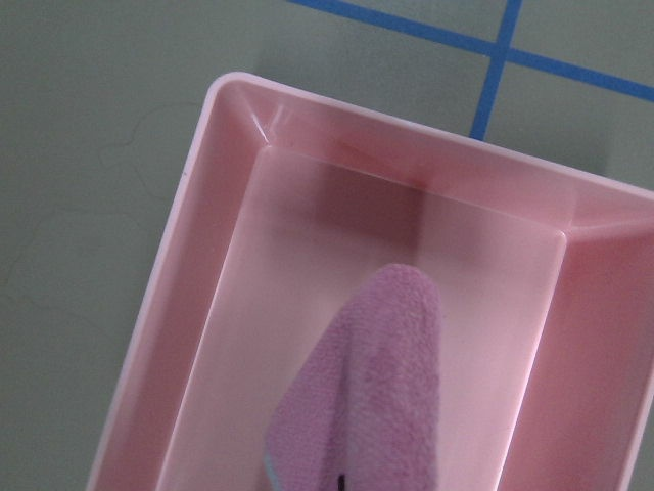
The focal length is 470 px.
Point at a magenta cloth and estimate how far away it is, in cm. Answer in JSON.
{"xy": [355, 416], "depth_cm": 17.5}
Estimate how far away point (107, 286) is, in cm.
32.8
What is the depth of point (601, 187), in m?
0.231
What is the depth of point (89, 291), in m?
0.328
